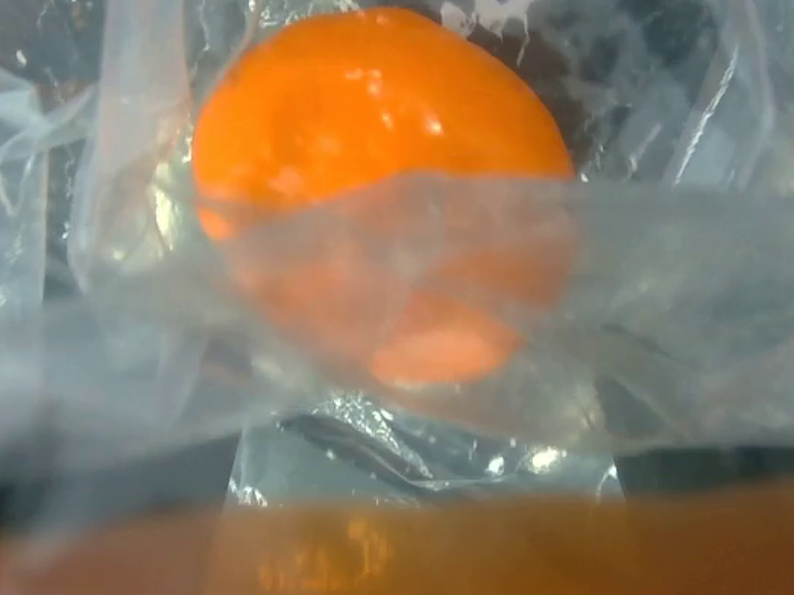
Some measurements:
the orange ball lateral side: left
